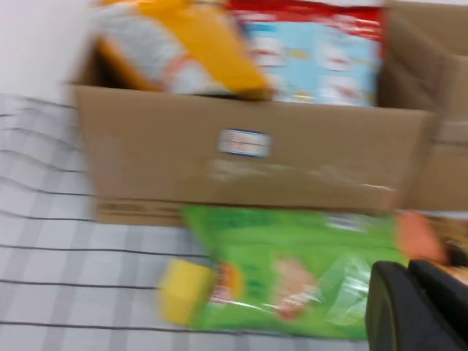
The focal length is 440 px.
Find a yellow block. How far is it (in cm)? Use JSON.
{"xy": [186, 287], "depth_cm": 34.5}
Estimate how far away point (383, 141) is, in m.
0.385
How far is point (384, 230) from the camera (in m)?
0.393
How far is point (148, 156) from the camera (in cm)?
38.0
